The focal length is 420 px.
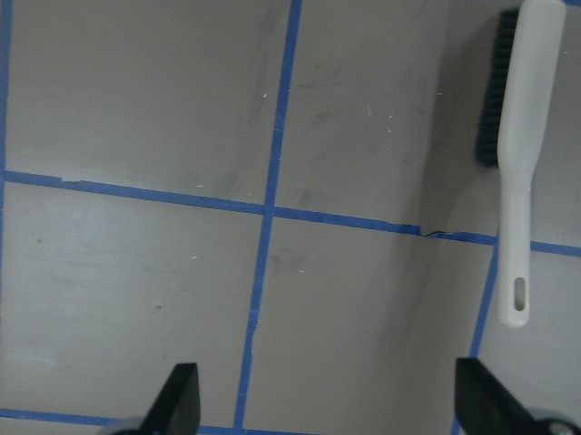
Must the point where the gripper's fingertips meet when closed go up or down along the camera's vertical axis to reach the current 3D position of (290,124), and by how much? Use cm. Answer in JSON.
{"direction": "up", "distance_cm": 14.5}

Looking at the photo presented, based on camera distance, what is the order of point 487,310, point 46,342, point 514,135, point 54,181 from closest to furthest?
1. point 514,135
2. point 54,181
3. point 46,342
4. point 487,310

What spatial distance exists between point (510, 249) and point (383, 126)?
0.16 m

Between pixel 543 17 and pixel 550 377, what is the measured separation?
37.0cm

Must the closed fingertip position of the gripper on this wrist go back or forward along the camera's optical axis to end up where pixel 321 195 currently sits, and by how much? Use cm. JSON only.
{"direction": "forward", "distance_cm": 24.4}

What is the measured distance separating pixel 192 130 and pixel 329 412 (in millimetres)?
323

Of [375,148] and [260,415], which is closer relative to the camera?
[375,148]

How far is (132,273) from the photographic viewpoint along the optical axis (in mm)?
403

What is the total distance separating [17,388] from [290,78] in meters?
0.40

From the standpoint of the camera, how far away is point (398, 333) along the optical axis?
1.436 feet

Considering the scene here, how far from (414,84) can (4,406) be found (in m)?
0.51

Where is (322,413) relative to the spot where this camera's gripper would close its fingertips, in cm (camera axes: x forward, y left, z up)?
(28.7, -2.1, -15.0)

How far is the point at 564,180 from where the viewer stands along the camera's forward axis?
422 mm

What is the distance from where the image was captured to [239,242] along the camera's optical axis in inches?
16.00

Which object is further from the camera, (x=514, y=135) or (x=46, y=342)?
(x=46, y=342)

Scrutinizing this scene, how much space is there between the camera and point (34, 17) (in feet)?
1.17

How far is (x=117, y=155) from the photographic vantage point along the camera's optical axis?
0.38 m

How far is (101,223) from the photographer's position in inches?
15.45

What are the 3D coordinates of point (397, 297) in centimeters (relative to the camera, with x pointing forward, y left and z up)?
(43.0, -10.8, -8.0)

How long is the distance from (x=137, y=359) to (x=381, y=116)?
33.7 cm

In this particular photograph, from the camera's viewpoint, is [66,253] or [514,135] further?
[66,253]

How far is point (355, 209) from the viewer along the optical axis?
41.0 cm

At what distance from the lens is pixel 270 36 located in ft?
1.23

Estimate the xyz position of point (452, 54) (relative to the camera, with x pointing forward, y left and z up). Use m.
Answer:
(0.390, -0.149, 0.153)

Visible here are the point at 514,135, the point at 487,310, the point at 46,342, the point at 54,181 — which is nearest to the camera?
the point at 514,135

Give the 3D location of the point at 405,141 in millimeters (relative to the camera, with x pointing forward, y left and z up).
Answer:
(402, -108, 74)

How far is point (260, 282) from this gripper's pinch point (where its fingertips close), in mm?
259
